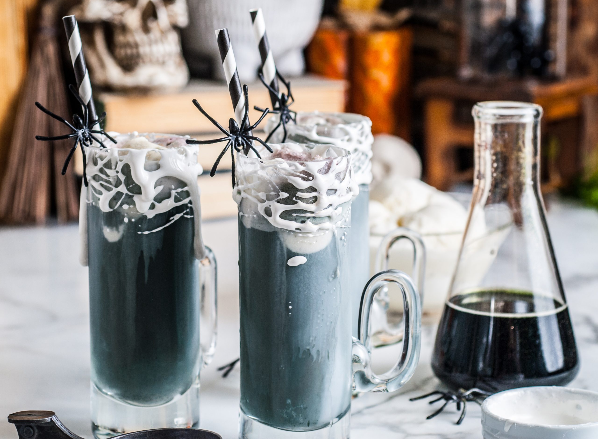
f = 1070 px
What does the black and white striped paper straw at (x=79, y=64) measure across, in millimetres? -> 7 millimeters.
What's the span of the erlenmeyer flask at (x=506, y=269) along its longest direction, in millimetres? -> 172 millimeters.
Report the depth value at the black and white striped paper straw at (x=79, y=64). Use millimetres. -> 592 millimeters.
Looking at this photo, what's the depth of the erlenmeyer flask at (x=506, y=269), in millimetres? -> 651 millimeters.
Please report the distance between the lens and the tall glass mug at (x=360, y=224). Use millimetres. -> 643 millimeters.
